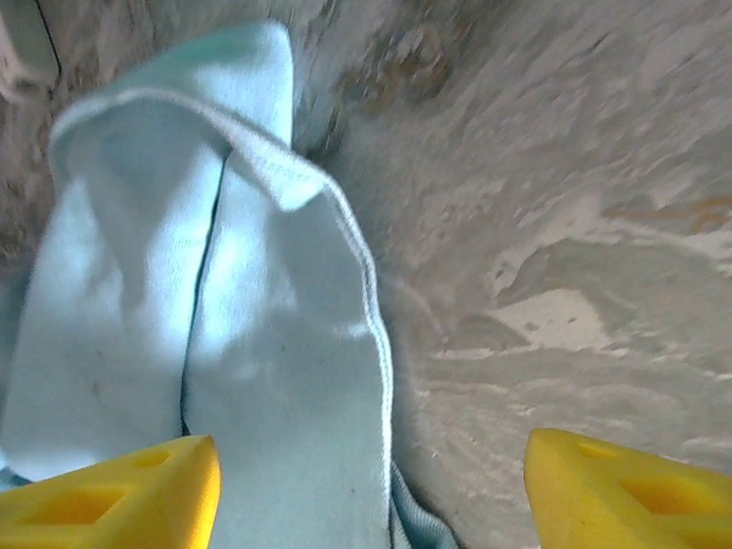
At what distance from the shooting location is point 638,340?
0.447 ft

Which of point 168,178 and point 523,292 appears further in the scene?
point 168,178

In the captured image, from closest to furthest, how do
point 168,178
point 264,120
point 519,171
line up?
point 519,171 → point 264,120 → point 168,178

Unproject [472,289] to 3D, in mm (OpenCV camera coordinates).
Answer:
(37, 5, 165)

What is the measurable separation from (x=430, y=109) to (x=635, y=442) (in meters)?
0.124

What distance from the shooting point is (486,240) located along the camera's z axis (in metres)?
0.160

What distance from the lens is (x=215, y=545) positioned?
0.791 ft

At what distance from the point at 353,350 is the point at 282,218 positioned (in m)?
0.064

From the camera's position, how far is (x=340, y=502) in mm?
199

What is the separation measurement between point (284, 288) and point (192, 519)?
135 millimetres

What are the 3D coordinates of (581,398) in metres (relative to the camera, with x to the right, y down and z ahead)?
(0.068, 0.039, 0.149)

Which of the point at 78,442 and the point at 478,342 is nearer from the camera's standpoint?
the point at 478,342

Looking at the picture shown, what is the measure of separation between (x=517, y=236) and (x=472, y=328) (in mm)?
36

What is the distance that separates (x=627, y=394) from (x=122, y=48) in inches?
12.11

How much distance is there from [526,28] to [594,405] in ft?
0.382

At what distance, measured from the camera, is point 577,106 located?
0.136 meters

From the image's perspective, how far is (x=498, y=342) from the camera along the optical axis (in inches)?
6.40

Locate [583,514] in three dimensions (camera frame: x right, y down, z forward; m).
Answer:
(0.033, 0.036, 0.070)

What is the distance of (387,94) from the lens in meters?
0.174

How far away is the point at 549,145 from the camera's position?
0.468ft

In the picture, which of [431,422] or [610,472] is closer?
[610,472]

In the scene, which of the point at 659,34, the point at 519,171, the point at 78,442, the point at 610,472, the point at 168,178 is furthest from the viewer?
the point at 78,442

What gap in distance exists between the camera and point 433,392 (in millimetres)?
182
